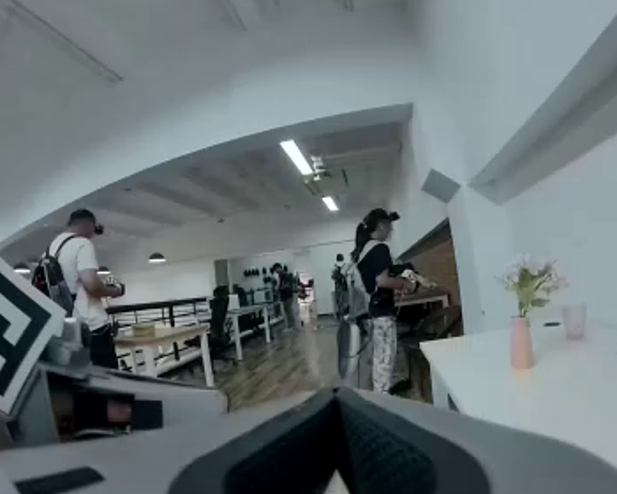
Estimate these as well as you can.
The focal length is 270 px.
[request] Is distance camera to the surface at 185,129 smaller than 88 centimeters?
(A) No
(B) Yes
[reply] A
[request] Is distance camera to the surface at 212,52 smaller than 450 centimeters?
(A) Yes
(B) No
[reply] A
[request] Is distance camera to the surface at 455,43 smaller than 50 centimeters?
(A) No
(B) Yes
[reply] A
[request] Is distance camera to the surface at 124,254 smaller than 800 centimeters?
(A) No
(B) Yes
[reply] B
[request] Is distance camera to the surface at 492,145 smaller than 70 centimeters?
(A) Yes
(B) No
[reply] B
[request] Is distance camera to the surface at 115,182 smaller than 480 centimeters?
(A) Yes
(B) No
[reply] A
